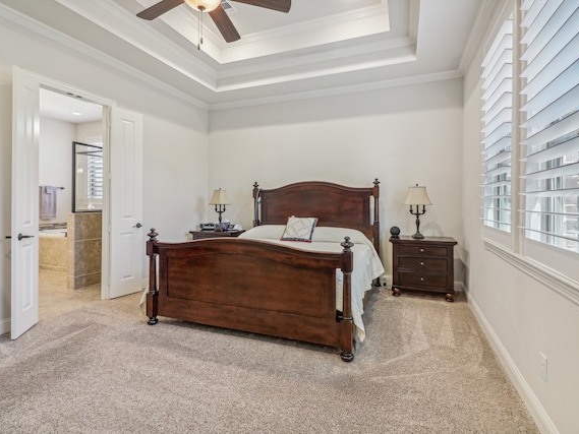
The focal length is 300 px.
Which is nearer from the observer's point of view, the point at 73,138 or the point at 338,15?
the point at 338,15

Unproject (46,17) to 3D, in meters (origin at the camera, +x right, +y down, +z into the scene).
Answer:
(-2.22, -1.83, 2.82)

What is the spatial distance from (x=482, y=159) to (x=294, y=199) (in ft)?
8.09

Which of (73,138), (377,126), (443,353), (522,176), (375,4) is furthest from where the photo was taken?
(73,138)

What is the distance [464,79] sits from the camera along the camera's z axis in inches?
145

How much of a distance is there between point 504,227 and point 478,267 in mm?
856

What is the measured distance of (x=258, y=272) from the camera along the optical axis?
2451 mm

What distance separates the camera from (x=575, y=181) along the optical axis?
1.32m

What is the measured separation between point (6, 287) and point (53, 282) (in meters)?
2.09

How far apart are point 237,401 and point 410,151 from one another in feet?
11.8

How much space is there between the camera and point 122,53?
11.4 ft

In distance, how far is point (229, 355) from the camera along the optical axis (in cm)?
225

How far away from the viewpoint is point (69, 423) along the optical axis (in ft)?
5.18

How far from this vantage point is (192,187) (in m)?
5.01

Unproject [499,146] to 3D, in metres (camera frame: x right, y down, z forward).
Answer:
(1.59, -0.53, 2.22)

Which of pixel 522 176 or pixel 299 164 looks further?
pixel 299 164

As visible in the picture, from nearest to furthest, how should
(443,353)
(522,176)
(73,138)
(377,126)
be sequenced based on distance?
(522,176) → (443,353) → (377,126) → (73,138)

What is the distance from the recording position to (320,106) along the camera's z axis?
452 cm

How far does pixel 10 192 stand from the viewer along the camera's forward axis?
2807mm

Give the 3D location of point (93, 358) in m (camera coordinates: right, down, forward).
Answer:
(-1.44, 1.04, 2.24)

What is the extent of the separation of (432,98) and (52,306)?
528cm

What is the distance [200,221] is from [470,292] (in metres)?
4.12

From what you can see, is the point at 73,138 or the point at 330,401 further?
the point at 73,138
